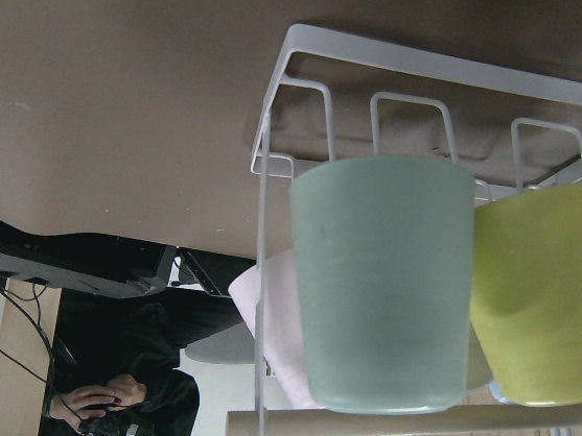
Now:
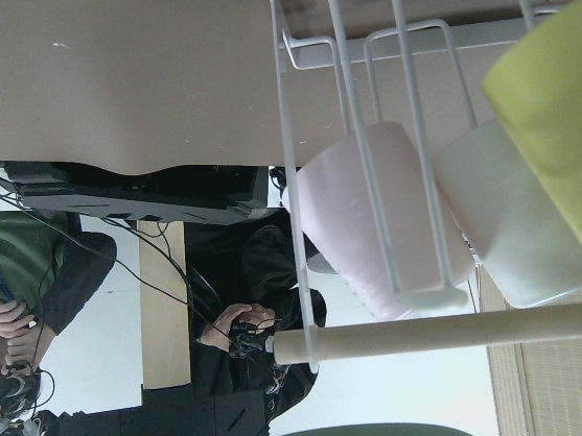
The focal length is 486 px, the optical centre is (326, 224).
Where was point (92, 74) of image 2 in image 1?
[38, 137]
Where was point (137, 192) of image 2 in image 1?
[32, 252]
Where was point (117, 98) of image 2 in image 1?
[53, 162]
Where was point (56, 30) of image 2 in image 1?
[22, 96]
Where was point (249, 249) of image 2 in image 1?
[126, 327]
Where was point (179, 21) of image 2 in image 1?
[142, 111]
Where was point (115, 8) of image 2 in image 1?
[88, 90]
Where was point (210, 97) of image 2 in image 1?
[146, 177]
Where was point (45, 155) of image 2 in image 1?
out of view
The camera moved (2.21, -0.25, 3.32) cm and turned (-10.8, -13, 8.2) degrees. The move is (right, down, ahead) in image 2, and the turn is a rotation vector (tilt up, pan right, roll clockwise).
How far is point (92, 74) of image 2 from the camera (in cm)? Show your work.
Match in image 1: (38, 137)
Lens distortion: small
Without the rotation = (38, 137) rotated by (10.8, 13, -8.2) degrees = (148, 85)
Disparity in x = 148 - 92 = 56 px
Pixels from centre = 148 - 326 = -178 px
Depth = (focal length * move right - pixels from centre * move ahead) / disparity = (486 * 2.21 - (-178) * 3.32) / 56 = (1074.06 - (-590.96)) / 56 = 1665.02 / 56 = 29.7 cm
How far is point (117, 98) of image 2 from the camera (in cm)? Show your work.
Match in image 1: (53, 162)
Lens distortion: small
Without the rotation = (53, 162) rotated by (10.8, 13, -8.2) degrees = (165, 107)
Disparity in x = 165 - 117 = 48 px
Pixels from centre = 165 - 326 = -161 px
Depth = (focal length * move right - pixels from centre * move ahead) / disparity = (486 * 2.21 - (-161) * 3.32) / 48 = (1074.06 - (-534.52)) / 48 = 1608.58 / 48 = 33.5 cm
